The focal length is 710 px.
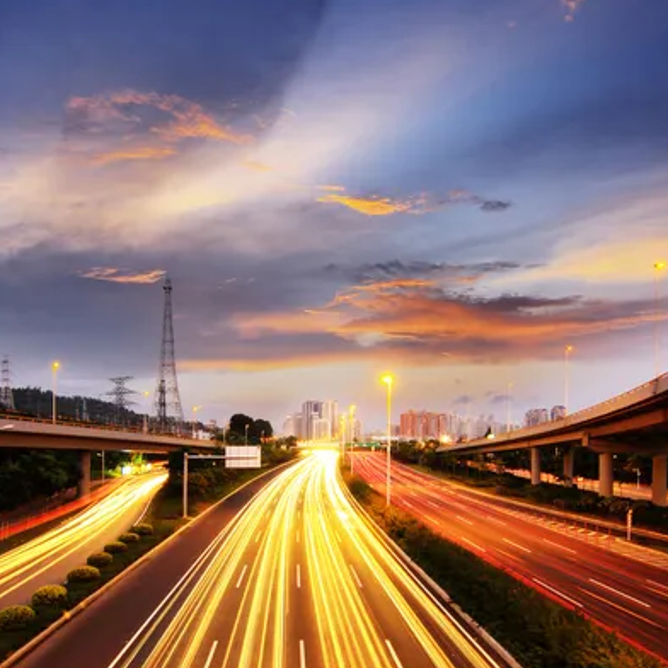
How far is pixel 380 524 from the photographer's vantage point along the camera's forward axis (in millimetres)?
58860

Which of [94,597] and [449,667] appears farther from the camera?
[94,597]

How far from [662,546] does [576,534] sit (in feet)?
23.8

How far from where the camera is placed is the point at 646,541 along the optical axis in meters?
58.6

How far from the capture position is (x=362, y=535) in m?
55.9

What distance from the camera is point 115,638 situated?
27.6m

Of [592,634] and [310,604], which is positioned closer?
[592,634]

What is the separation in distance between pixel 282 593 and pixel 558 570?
59.9ft

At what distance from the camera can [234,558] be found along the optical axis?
45.9 m

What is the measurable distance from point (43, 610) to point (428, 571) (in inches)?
784

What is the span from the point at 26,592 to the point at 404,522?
2674cm

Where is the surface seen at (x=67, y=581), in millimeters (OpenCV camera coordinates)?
(-14388, 13308, 38157)

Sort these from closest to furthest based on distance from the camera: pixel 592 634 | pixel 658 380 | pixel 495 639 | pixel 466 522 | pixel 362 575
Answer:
pixel 592 634, pixel 495 639, pixel 362 575, pixel 658 380, pixel 466 522

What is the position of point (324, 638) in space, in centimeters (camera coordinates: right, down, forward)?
(-41, 1156, 2769)

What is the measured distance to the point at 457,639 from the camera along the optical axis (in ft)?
90.8

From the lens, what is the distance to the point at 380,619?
30.5 metres

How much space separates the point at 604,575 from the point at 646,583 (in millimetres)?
2590

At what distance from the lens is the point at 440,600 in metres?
34.0

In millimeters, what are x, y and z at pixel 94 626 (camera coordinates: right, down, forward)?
(-9899, 12007, 29388)

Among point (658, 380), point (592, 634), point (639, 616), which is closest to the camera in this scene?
point (592, 634)

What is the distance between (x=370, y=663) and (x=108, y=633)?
10818 mm

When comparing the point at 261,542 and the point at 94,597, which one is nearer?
the point at 94,597

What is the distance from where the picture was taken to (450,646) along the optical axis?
26.8 metres
